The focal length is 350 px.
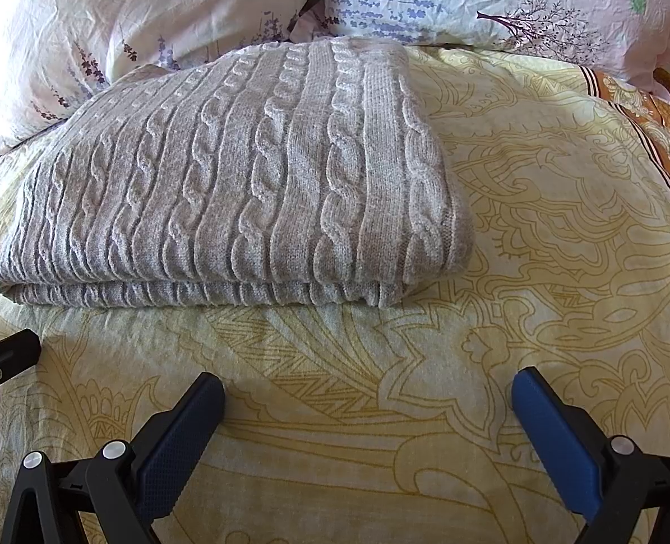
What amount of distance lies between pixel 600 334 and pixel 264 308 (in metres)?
0.12

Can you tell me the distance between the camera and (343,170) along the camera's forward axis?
0.10m

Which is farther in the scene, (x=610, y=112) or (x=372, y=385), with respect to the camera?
(x=610, y=112)

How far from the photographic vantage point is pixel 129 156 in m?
0.11

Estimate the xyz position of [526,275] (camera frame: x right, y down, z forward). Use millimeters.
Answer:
(74, 1, 119)

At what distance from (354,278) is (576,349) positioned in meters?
0.08

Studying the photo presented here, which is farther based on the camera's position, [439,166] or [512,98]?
[512,98]

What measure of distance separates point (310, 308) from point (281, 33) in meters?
0.28

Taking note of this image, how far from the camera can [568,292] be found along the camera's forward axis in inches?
4.42

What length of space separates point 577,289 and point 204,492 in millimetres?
151

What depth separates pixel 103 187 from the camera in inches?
4.30

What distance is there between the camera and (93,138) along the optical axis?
11.8 centimetres

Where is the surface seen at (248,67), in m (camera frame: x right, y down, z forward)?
(-0.046, -0.103, 0.150)

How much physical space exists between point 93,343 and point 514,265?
17.0cm

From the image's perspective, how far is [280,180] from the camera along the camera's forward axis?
0.341 feet

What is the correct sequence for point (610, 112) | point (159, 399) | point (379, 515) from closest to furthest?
1. point (379, 515)
2. point (159, 399)
3. point (610, 112)

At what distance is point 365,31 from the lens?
0.852 feet

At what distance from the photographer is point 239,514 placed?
79mm

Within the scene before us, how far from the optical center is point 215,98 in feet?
0.42

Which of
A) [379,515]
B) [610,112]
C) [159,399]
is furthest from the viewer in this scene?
[610,112]

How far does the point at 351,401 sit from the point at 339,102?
4.13 inches

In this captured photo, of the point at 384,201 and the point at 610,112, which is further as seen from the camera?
the point at 610,112

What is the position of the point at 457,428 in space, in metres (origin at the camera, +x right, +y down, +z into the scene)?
(0.035, 0.046, 0.090)
